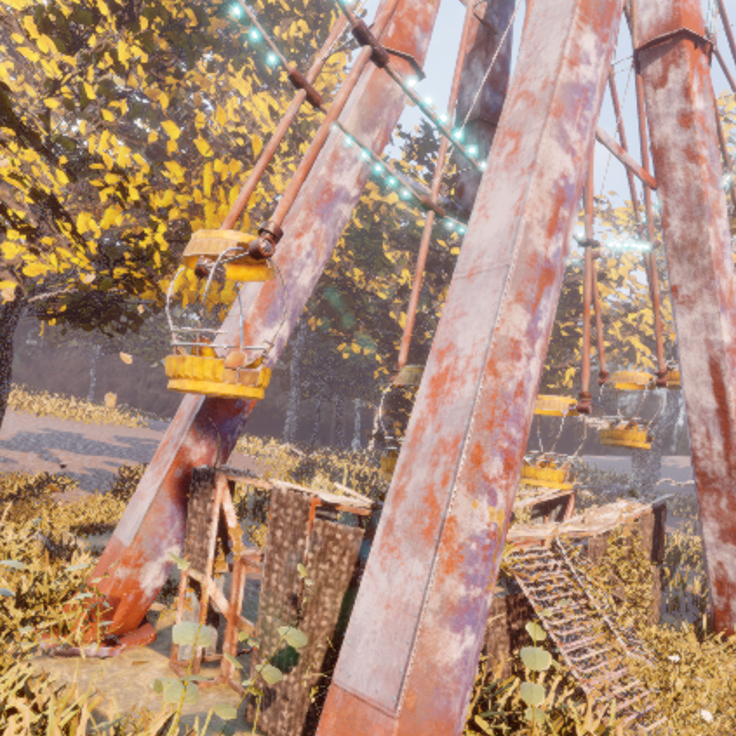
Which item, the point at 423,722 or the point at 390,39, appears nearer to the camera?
the point at 423,722

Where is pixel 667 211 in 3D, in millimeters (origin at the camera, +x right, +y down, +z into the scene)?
(7670, -3958, 14978)

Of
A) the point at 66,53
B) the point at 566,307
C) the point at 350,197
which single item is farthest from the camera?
the point at 566,307

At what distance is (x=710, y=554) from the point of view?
15.5m

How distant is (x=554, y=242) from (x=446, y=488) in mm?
4101

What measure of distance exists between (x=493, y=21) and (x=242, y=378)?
48.5 ft

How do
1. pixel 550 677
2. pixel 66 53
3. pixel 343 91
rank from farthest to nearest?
pixel 66 53, pixel 550 677, pixel 343 91

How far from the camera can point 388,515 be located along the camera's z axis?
7202 millimetres

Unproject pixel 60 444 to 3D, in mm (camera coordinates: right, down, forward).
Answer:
(-17763, 4489, 31135)

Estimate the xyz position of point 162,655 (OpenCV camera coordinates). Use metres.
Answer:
(-4.33, 6.06, 11.13)

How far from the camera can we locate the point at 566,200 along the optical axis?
28.9 ft

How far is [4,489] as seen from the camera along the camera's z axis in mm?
21124

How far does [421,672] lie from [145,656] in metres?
7.69

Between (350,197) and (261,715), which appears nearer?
(261,715)

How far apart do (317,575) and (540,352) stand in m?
4.62

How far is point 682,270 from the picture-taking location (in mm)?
14921

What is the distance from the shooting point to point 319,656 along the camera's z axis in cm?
820

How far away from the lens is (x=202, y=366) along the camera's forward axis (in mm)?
8565

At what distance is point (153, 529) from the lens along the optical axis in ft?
39.1

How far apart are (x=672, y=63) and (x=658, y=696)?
1444cm

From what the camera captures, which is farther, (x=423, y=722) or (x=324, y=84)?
(x=324, y=84)

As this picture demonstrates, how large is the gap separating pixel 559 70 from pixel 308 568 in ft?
29.3

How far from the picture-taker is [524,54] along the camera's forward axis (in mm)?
10611
